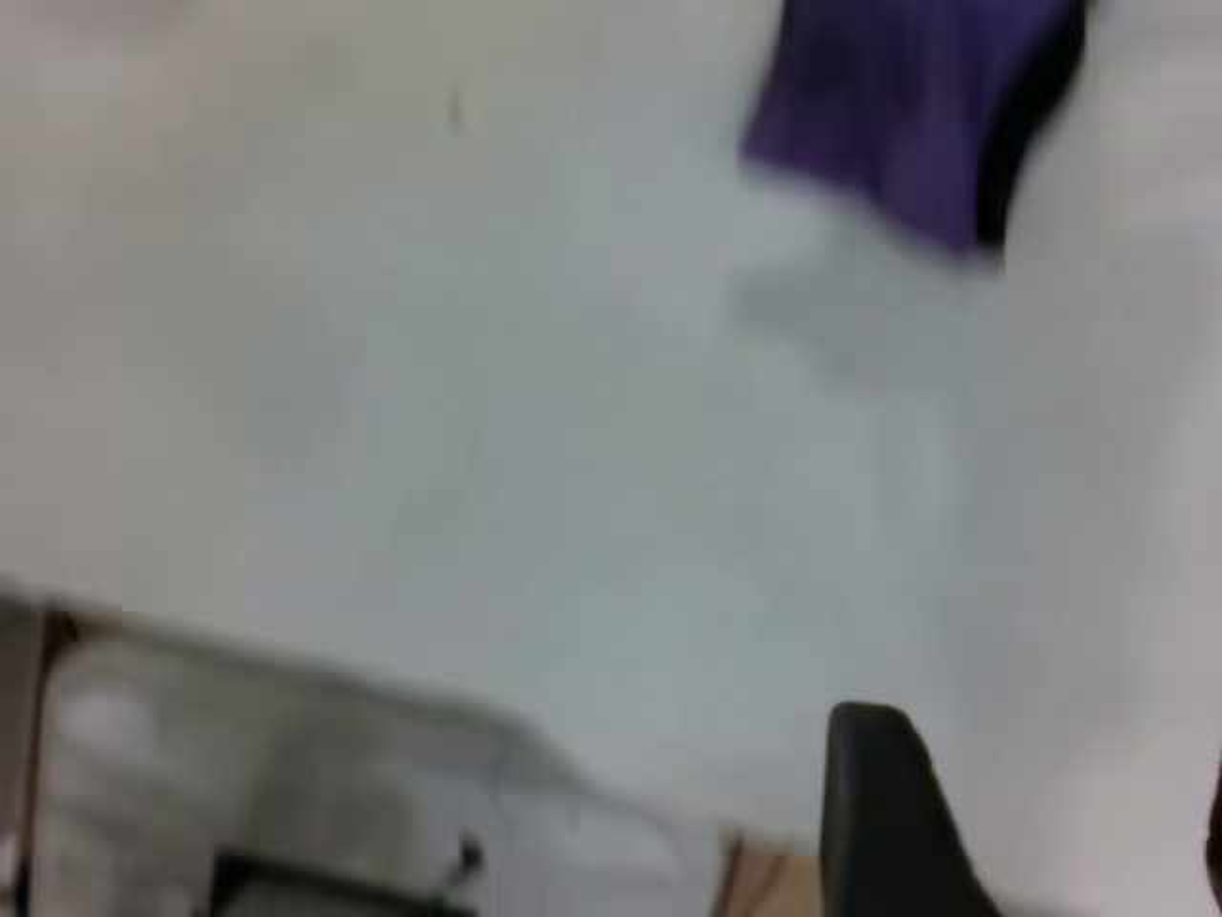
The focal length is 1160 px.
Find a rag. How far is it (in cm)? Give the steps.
Pixel: (907, 106)
Edge pixels: (773, 53), (1037, 132)
Span in pixels = sqrt((1037 - 773)^2 + (132 - 53)^2) = 276 px
Physical span: about 9.0 cm
Depth = focal length * physical span / span in pixels = 1160 * 9.0 / 276 = 37.8 cm
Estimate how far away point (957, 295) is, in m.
0.411
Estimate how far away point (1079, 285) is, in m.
0.404
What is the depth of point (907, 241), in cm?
40.9
